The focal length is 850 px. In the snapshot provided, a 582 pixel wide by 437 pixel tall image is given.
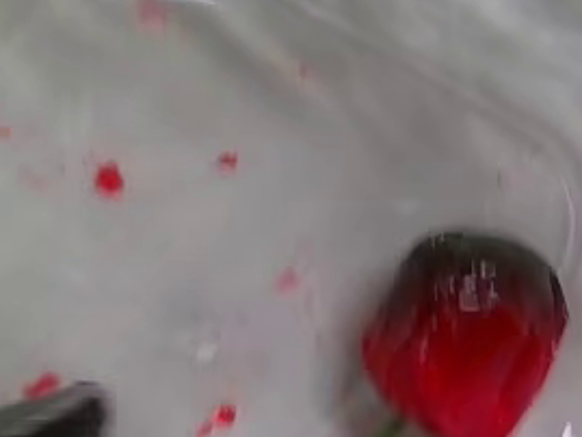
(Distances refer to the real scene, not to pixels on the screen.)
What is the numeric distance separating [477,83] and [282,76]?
3.0cm

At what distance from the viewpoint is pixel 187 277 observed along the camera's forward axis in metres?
0.129

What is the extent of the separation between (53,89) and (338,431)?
68mm

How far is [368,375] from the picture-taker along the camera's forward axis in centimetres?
13.5

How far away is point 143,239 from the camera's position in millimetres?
128

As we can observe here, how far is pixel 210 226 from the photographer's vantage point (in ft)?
0.422

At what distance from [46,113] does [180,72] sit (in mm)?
20

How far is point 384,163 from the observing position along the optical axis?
5.16 inches

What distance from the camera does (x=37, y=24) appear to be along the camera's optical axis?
121 mm

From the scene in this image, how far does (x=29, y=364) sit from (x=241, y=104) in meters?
0.050

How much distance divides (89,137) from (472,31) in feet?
0.191

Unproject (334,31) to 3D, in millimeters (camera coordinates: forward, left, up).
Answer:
(127, -6, 27)

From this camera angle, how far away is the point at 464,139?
5.20 inches

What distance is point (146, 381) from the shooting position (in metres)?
0.130

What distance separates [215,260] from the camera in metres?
0.129

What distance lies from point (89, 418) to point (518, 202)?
0.244ft

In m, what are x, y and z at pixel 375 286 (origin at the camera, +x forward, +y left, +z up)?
(0.133, -0.013, -0.011)

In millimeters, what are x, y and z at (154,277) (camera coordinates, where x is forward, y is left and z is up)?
(129, 21, -9)
